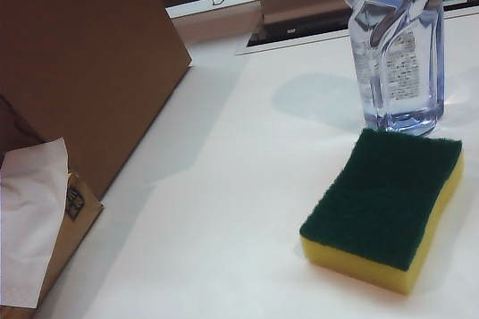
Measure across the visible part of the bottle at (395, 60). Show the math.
Real size ≈ 6.1 cm
Opposite edges: (354, 60), (443, 60)
Size in the image = 443 - 354 = 89 px
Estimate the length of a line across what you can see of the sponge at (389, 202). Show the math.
Real size ≈ 7.0 cm
Opposite edges: (334, 179), (438, 224)
Size in the image = √((438 - 334)² + (224 - 179)²) = 113 px
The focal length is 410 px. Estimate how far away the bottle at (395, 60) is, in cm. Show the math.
Distance = focal length · real size / size in the image = 410 · 6.1 / 89 = 28.1 cm
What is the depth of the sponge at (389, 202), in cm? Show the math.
Distance = focal length · real size / size in the image = 410 · 7.0 / 113 = 25.4 cm
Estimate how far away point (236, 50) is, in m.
0.51
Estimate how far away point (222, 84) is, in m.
0.46
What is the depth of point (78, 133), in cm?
34.9
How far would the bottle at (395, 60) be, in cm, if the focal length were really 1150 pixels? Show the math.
Distance = focal length · real size / size in the image = 1150 · 6.1 / 89 = 78.8 cm
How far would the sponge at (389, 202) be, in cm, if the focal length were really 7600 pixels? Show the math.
Distance = focal length · real size / size in the image = 7600 · 7.0 / 113 = 470.8 cm
